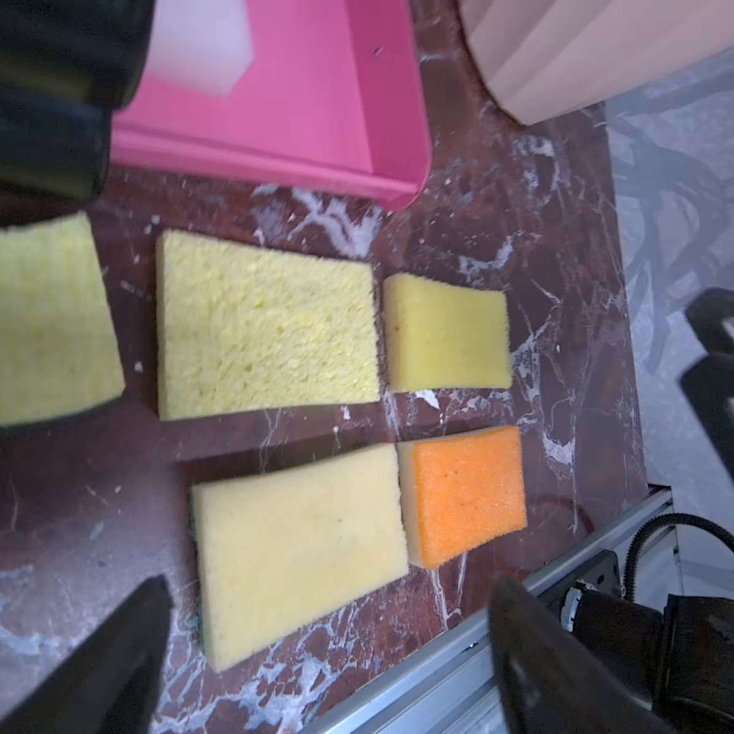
Prompt: If you crop this photo a little at a time from the top edge, which of the yellow sponge at 265,317 or the orange sponge at 460,475 gets cut off first?
Response: the yellow sponge

Prompt: Which side of the yellow sponge at 265,317 needs a block so the orange sponge at 460,475 can't slide sideways into it, right or left, from the camera's view?
Response: right

Prompt: If this photo were flipped top-to-bottom, which side of the yellow sponge at 265,317 would the orange sponge at 460,475 be on: left or right?
Response: right

